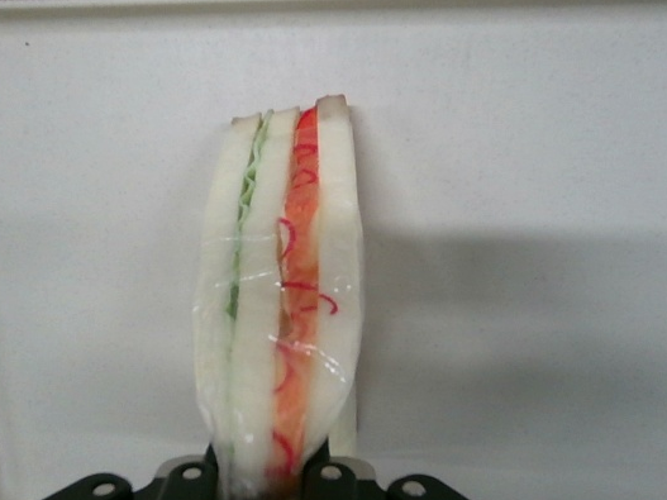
The camera depth at the spot at [556, 94] is 0.189 meters.
From the lens, the spot at [554, 372] is about 0.208 meters away.
The distance from the camera to the spot at [317, 191] is 0.149 meters.
From the lens, the spot at [187, 244] is about 0.212 meters away.
Seen from the camera, the spot at [242, 24] lies at a depth of 0.193 meters.
A string stretched from the spot at [187, 244] to the spot at [556, 94] would measure 0.158 meters.
From where the picture was taken, the spot at [539, 181] is about 0.195 meters away.
The camera sees the spot at [460, 466] at a depth of 0.220 meters.
